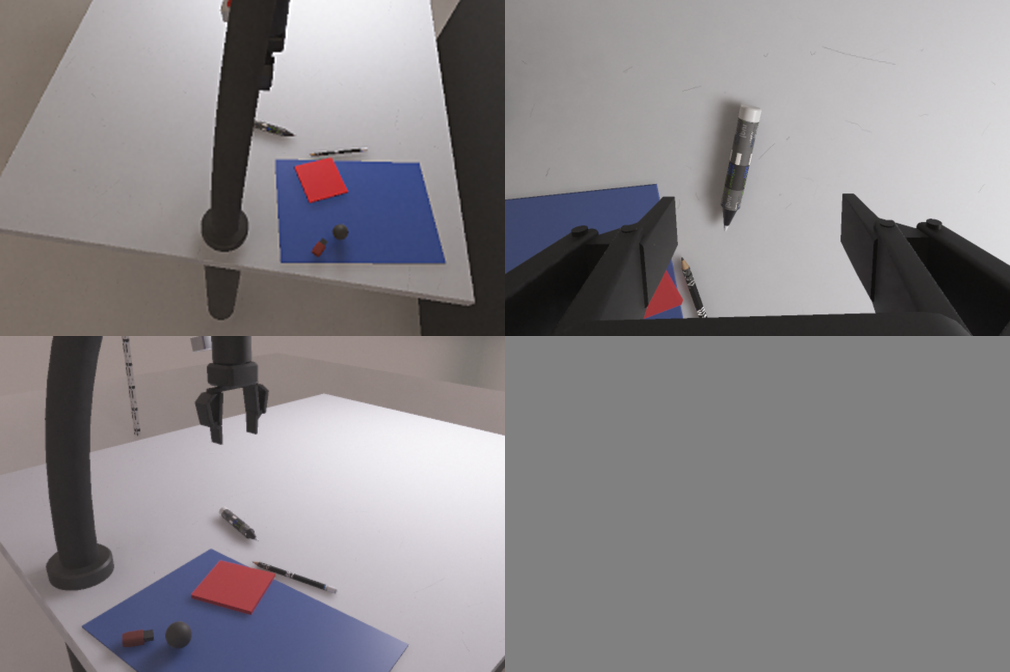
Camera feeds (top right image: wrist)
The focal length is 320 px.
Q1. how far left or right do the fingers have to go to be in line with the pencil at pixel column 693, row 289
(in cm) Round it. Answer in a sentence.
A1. Relative to the jaws, the side-to-side position of the pencil at pixel column 693, row 289 is 6 cm to the left.

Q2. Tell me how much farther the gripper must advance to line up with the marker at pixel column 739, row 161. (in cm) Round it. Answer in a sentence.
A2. The approach depth from the fingertips to the marker at pixel column 739, row 161 is about 13 cm.

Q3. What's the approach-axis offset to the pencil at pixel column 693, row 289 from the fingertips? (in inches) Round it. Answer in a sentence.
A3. The pencil at pixel column 693, row 289 lies ahead of the gripper tips, along the gripper axis, by 6 in.

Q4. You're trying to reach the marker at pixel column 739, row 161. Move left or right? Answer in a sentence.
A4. With the gripper as reference, the marker at pixel column 739, row 161 sits to the left.

